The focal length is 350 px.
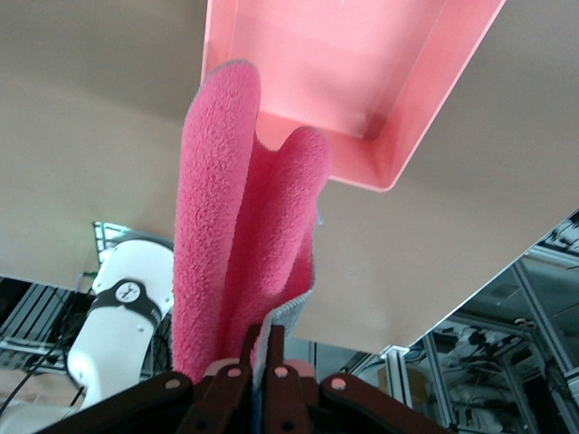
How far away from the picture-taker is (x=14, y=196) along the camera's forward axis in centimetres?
61.2

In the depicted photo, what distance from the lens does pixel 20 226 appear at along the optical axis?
666 mm

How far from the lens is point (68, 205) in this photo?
2.032 ft

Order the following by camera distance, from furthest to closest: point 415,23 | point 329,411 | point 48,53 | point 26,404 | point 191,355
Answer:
point 26,404, point 48,53, point 415,23, point 191,355, point 329,411

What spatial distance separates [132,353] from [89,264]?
282 millimetres

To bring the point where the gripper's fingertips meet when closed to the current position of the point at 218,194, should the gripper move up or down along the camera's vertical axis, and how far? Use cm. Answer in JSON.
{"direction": "up", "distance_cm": 7.0}

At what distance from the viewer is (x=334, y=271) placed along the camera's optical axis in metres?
0.704

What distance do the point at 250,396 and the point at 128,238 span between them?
0.629 m

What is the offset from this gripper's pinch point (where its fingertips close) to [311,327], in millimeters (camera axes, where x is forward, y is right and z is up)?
(701, 60, -211)

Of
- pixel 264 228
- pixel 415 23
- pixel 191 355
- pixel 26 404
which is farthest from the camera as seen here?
pixel 26 404

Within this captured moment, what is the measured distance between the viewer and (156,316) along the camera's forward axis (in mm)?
627

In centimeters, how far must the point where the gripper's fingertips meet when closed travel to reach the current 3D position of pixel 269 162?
9.6

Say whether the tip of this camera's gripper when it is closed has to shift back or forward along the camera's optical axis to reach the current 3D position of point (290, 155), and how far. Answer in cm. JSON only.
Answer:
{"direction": "forward", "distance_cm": 2.3}

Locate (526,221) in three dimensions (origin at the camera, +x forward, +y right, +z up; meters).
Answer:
(0.580, 0.393, -0.004)

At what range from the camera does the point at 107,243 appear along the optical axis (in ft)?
2.258

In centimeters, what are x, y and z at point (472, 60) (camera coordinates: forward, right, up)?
(41.1, 21.5, 18.8)

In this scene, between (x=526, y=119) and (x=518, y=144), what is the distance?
0.037 meters

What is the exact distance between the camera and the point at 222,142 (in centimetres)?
15.6

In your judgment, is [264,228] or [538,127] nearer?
[264,228]

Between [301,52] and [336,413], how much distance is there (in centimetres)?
40.4

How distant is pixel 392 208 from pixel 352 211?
65 mm

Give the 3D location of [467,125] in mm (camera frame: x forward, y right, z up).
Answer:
(469, 237, 126)

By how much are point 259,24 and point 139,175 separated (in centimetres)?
30.7

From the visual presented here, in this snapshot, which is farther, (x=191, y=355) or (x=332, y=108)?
(x=332, y=108)

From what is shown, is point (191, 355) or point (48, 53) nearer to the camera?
point (191, 355)

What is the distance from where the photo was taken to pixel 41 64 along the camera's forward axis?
1.465ft

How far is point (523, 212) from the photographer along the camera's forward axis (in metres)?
0.566
